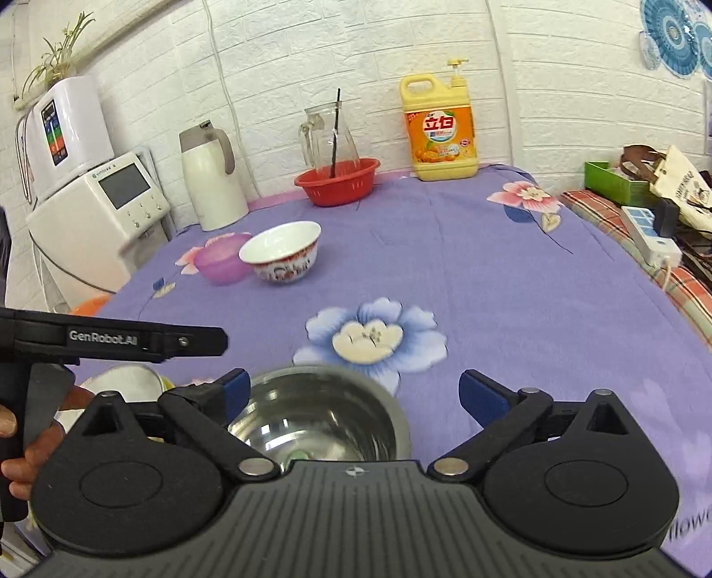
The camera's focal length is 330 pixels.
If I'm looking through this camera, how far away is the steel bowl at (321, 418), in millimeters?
206 millimeters.
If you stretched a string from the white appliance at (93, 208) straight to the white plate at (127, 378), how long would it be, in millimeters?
599 millimeters.
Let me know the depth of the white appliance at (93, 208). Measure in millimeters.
603 millimeters.
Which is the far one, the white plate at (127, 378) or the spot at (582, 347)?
The white plate at (127, 378).
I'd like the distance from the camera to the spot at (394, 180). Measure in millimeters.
725 millimeters.
